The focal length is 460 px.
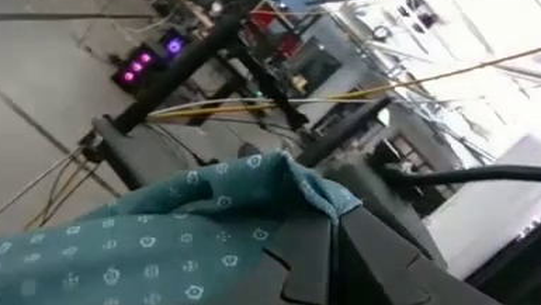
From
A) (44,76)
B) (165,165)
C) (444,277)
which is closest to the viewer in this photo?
(444,277)

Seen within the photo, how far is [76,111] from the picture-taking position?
121.51 inches

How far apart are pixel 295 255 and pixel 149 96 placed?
1.068 m

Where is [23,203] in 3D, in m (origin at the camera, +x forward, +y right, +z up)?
(2.135, -1.138, -0.231)

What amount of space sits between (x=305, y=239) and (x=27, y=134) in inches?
109.32

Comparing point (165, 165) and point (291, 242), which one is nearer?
point (291, 242)

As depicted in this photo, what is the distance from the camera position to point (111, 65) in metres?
4.041

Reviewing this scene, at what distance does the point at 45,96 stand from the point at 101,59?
45.91 inches

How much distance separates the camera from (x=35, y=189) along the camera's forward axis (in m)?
2.263

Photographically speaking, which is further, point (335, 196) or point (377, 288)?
point (335, 196)

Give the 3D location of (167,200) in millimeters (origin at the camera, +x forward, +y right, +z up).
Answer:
(125, -28, -13)

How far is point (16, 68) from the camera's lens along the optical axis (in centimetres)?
287.5

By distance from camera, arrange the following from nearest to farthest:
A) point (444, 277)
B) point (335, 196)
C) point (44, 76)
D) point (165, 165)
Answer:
1. point (444, 277)
2. point (335, 196)
3. point (165, 165)
4. point (44, 76)

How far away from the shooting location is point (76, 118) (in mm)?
3015

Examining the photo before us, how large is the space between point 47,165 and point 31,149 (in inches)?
4.52

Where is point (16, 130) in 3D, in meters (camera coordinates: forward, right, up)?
(2.462, -1.357, 0.122)

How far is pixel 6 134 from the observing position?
7.831 ft

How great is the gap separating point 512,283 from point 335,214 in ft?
2.072

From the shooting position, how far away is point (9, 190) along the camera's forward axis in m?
2.127

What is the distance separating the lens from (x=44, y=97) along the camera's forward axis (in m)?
2.881

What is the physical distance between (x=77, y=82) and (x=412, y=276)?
3.649 metres

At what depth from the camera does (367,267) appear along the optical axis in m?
0.072
